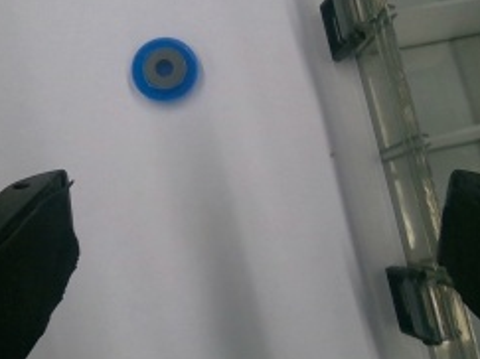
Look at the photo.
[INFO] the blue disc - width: 0.03 m
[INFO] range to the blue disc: 0.19 m
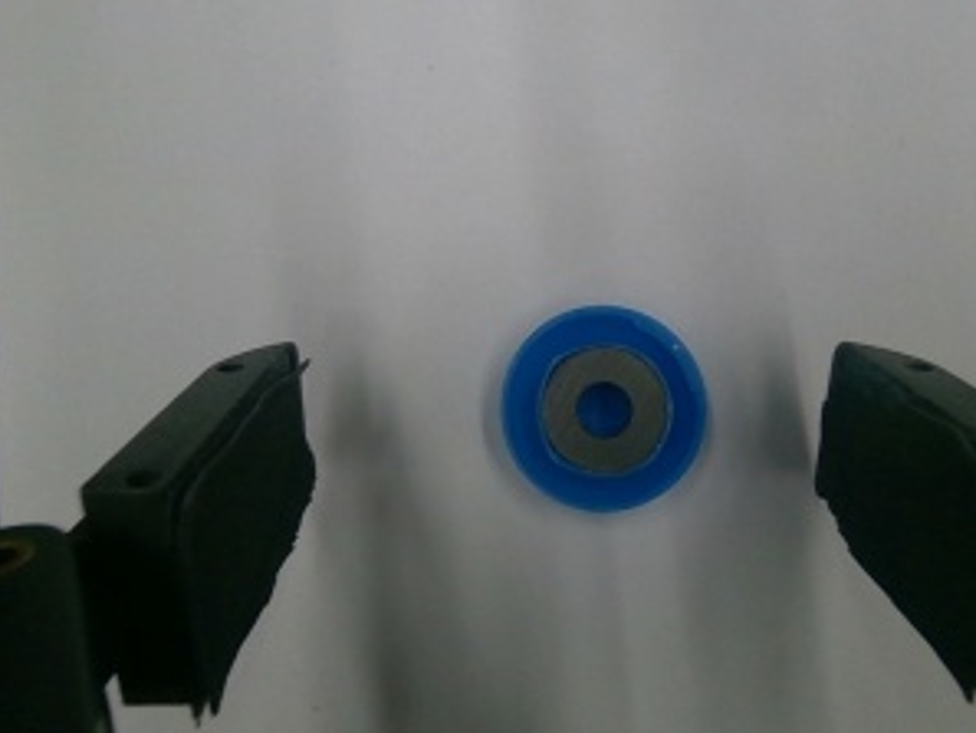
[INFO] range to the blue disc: 0.10 m
